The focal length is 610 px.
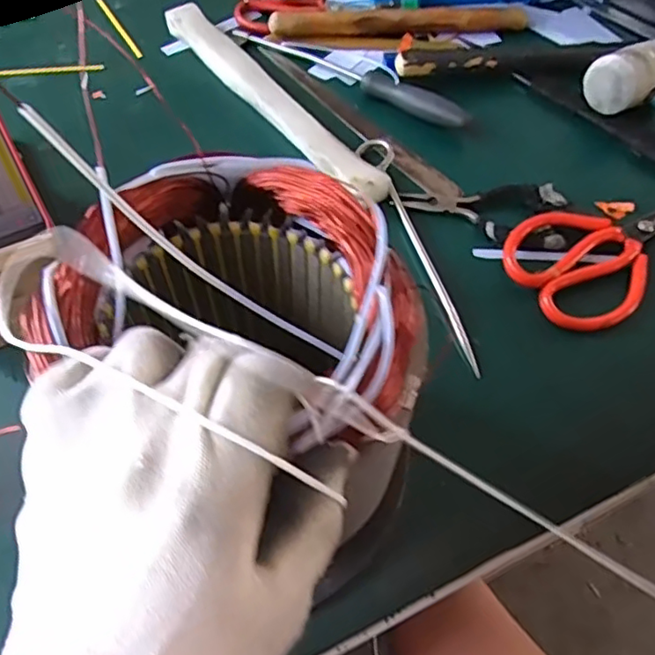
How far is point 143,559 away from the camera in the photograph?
6.10 inches

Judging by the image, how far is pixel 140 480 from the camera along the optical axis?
0.526 ft

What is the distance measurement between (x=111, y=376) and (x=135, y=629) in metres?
0.068

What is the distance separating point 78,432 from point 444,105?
0.429 meters

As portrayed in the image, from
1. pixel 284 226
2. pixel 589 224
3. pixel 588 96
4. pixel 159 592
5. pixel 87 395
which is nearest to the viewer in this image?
pixel 159 592

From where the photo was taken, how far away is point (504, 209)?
0.475 metres

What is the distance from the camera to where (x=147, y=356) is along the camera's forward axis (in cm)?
18.1

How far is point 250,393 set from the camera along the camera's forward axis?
0.174m

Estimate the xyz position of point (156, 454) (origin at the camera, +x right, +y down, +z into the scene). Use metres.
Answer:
(-0.046, 0.034, 0.164)

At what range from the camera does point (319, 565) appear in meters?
0.182

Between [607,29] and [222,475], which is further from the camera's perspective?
[607,29]

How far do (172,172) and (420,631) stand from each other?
1.505 ft

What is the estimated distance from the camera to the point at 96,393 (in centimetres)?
17.6

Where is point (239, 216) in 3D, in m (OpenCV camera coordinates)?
(-0.039, -0.050, 0.273)

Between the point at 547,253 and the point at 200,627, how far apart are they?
0.367 metres

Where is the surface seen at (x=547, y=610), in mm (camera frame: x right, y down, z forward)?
(357, 460, 994)

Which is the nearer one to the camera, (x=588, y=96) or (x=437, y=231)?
(x=437, y=231)

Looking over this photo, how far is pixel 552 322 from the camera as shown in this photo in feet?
1.364

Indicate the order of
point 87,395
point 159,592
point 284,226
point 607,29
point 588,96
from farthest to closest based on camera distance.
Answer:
point 607,29
point 588,96
point 284,226
point 87,395
point 159,592

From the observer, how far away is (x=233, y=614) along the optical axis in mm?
159

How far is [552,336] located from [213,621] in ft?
1.071

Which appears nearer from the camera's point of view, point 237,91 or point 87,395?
point 87,395

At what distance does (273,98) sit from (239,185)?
274 mm
